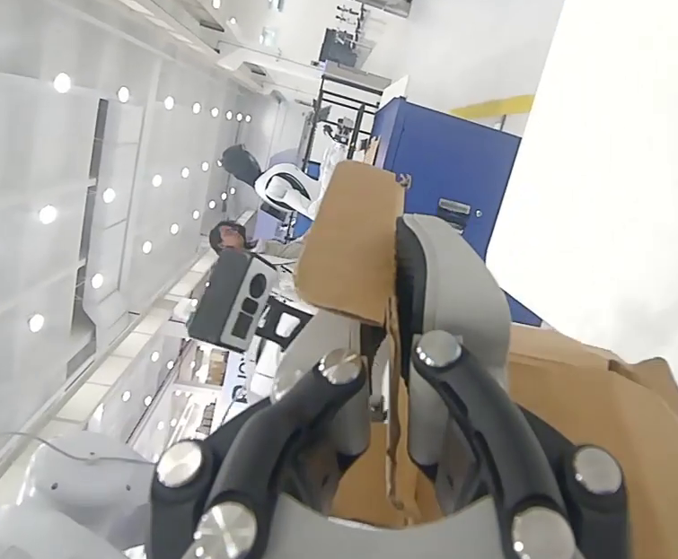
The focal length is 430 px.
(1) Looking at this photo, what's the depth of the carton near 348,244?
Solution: As far as I can tell, the carton near 348,244 is 0.117 m from the camera.
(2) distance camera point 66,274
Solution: Along the camera's viewing axis, point 66,274 is 5.437 m out.
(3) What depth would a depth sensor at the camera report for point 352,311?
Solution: Point 352,311 appears at a camera distance of 0.103 m.
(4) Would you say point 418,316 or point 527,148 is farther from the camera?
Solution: Between point 527,148 and point 418,316, the one that lies farther from the camera is point 527,148.
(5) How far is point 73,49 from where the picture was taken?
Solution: The camera sees point 73,49 at a depth of 4.880 m.
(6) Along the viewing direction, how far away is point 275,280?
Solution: The camera sees point 275,280 at a depth of 0.307 m.
